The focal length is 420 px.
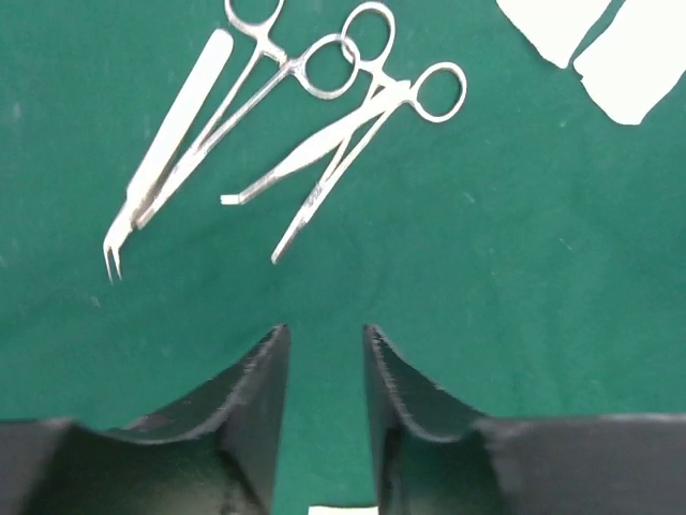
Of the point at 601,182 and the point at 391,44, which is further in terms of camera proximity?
the point at 601,182

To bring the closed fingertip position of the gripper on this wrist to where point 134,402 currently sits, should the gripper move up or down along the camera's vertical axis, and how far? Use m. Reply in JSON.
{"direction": "down", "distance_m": 0.048}

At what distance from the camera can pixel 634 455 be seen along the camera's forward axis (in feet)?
0.104

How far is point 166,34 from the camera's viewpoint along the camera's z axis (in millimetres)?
180

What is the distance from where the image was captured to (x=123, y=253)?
0.643 feet

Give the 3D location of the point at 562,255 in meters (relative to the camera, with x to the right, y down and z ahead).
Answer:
(0.116, -0.003, 0.228)

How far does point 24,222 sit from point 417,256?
7.31 inches

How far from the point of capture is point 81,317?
19.9 centimetres

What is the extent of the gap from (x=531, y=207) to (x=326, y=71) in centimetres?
12.5

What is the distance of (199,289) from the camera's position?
204 mm

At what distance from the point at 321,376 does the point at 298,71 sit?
152mm

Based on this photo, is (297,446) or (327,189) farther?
(297,446)

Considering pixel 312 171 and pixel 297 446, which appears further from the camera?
pixel 297 446

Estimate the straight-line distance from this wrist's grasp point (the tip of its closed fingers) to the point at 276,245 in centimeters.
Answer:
7.1

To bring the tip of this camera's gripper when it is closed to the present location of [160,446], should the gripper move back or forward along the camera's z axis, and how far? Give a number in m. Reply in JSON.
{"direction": "back", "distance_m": 0.107}

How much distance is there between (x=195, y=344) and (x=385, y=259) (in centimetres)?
10.5

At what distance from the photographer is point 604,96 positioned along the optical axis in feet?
0.695

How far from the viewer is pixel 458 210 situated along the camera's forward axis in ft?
0.703

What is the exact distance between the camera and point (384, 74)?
7.69 inches

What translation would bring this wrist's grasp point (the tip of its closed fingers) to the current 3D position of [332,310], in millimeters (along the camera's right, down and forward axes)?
(-1, 1, 68)

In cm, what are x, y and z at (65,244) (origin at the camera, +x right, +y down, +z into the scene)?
(-13.2, -0.8, 19.2)

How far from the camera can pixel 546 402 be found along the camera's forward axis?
0.246 metres

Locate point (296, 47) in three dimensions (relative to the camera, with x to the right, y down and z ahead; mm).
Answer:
(-24, -96, 188)

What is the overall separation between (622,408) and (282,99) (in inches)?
10.44

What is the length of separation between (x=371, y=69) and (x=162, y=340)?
166mm
